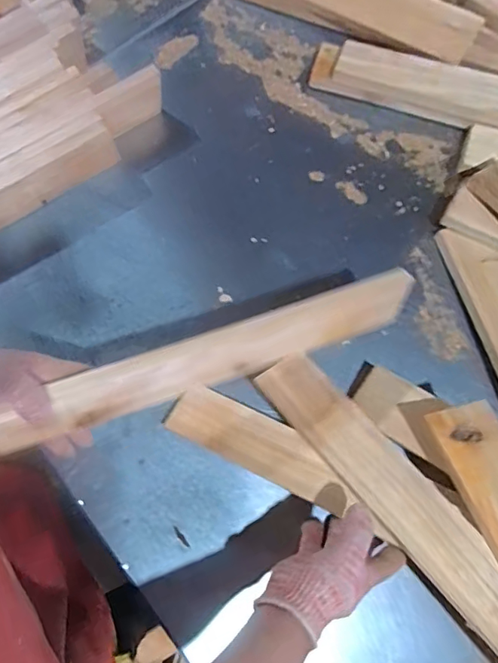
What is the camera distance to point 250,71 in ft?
2.552

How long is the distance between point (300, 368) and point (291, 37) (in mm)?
537

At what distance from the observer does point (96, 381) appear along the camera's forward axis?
43.4 centimetres

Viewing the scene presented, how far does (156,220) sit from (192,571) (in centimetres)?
47.6

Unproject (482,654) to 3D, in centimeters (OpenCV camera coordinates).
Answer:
(26.0, 38.3, 57.4)

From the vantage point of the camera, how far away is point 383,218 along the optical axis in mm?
723

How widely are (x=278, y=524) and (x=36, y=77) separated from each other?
67.5cm

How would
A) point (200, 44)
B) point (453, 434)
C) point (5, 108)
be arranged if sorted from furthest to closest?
1. point (200, 44)
2. point (5, 108)
3. point (453, 434)

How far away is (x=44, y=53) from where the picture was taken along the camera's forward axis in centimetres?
65.7

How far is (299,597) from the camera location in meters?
0.428

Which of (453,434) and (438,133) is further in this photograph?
(438,133)

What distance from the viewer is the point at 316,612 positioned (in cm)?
42.5

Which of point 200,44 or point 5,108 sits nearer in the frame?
point 5,108

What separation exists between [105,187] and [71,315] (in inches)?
8.05

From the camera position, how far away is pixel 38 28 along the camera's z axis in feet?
2.207

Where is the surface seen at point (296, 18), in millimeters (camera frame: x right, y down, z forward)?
(52, -469, 800)

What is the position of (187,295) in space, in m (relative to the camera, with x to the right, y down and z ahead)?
(-0.094, -0.043, 0.642)

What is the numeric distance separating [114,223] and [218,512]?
1.389 feet

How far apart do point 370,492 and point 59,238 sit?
522mm

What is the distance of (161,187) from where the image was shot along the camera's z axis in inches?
27.56

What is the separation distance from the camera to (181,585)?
0.534 meters

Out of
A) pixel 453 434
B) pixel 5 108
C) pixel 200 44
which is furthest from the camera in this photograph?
pixel 200 44

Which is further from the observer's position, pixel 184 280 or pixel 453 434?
pixel 184 280
